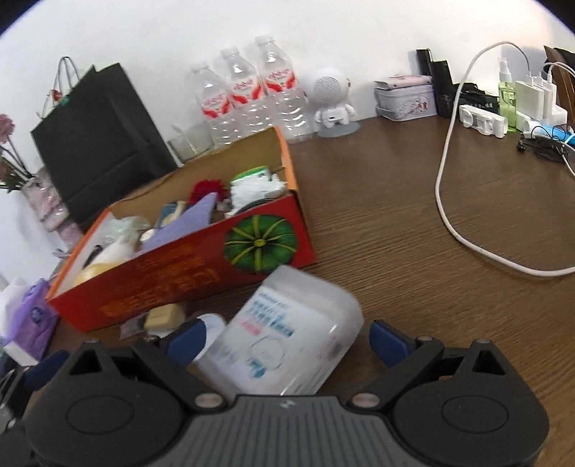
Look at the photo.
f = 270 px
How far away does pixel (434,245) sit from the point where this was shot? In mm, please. 198 millimetres
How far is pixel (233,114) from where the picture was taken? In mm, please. 427 millimetres
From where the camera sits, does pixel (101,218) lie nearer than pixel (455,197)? No
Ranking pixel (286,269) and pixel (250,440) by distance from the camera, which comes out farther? Pixel (286,269)
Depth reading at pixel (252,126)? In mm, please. 450 millimetres
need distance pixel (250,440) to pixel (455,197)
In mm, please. 274 millimetres
